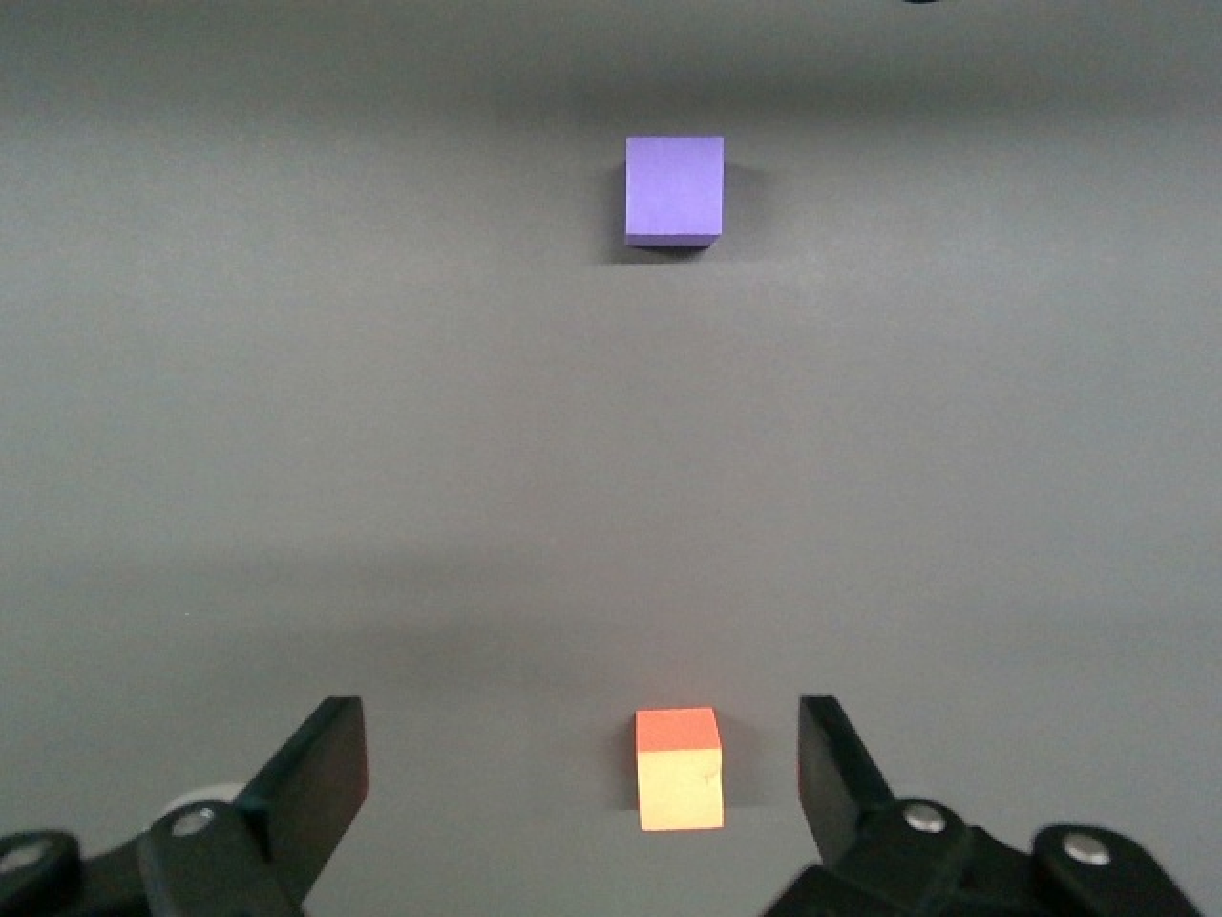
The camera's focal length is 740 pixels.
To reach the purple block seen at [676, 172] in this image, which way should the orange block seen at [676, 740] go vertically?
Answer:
up
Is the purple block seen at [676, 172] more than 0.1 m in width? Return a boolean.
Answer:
false
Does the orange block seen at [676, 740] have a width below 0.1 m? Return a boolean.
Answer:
true
